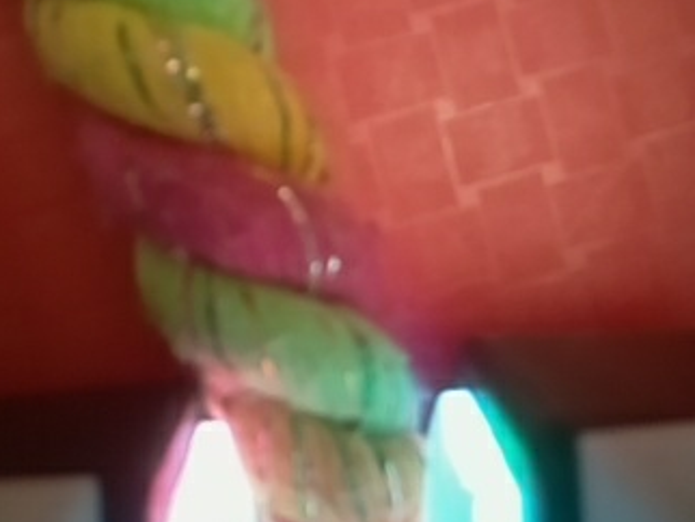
The z-distance from the camera to the surface at (663, 246) is 6.8 centimeters.
Seen from the camera, the surface at (536, 203) lies at a depth of 6.6 centimeters.
Measured from the camera, the surface at (404, 188) is 6.4 centimeters away.
The z-distance from the camera to the surface at (579, 285) is 6.7 centimeters.
The estimated depth of the surface at (553, 275) from the camera is 6.6 centimeters.
The camera is separated from the surface at (542, 126) by 6.5 centimeters.
